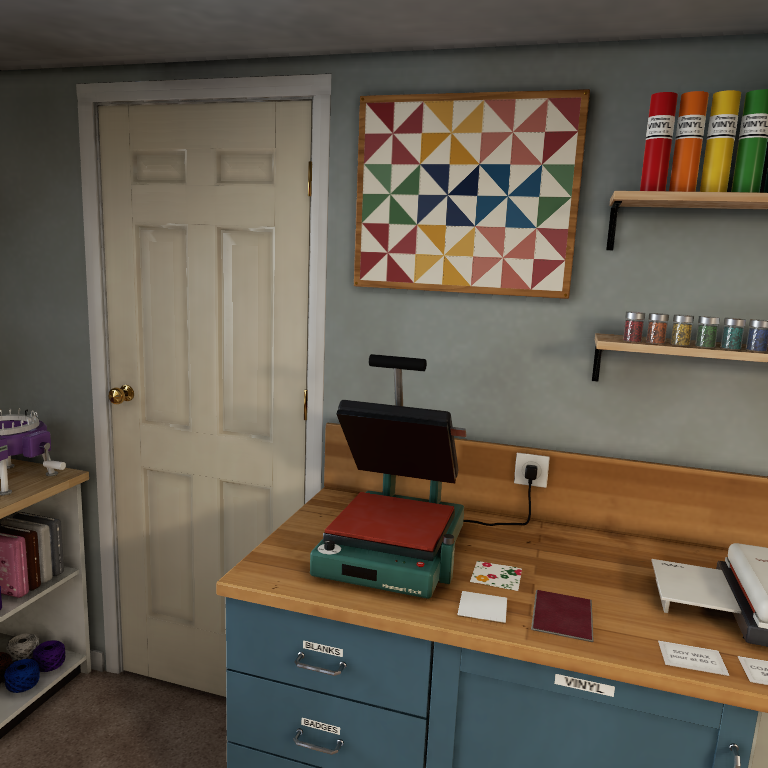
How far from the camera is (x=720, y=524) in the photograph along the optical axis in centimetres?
153.3

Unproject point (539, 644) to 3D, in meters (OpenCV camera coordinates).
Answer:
(0.276, 0.463, 1.119)

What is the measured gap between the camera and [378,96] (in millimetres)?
1586

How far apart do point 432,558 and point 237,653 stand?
460 millimetres

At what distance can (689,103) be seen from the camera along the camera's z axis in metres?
1.292

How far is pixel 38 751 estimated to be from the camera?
1.868m

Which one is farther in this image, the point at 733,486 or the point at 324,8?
the point at 733,486

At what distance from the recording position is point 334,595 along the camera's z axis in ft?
4.101

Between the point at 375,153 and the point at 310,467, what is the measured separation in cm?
89.1

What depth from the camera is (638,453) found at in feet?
5.175

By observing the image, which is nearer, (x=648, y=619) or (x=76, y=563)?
(x=648, y=619)

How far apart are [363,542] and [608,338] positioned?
0.723 m

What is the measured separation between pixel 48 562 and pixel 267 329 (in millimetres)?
1057

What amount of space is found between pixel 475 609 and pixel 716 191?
98.3cm

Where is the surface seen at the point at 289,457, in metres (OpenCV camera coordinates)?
(-0.282, 0.220, 1.882)

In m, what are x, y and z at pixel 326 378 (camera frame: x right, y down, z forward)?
(-0.163, -0.016, 1.786)

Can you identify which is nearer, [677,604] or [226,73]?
[677,604]

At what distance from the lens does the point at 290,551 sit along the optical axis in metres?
1.425

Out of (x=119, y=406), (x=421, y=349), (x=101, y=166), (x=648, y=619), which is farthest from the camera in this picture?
(x=119, y=406)

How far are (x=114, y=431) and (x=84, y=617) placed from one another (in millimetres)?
677

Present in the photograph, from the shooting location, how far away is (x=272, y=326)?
1.824 metres

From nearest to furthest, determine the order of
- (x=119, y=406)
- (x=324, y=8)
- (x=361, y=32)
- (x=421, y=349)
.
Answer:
(x=324, y=8), (x=361, y=32), (x=421, y=349), (x=119, y=406)

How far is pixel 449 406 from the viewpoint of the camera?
169.6 cm
